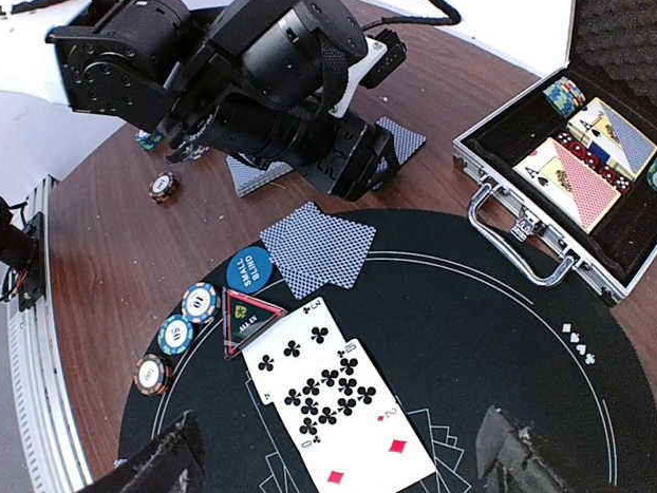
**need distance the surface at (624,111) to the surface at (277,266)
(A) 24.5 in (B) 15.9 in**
B

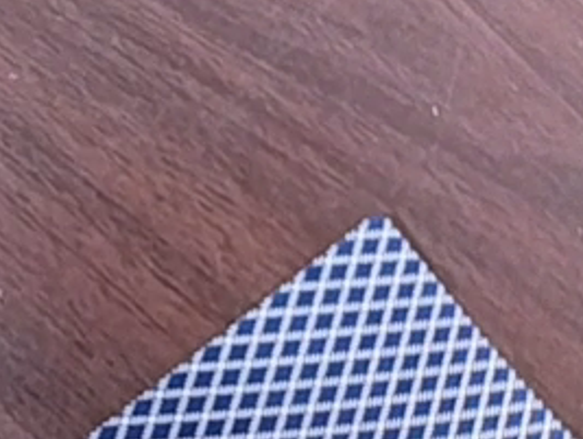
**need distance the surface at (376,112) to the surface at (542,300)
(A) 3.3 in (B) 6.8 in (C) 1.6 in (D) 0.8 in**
C

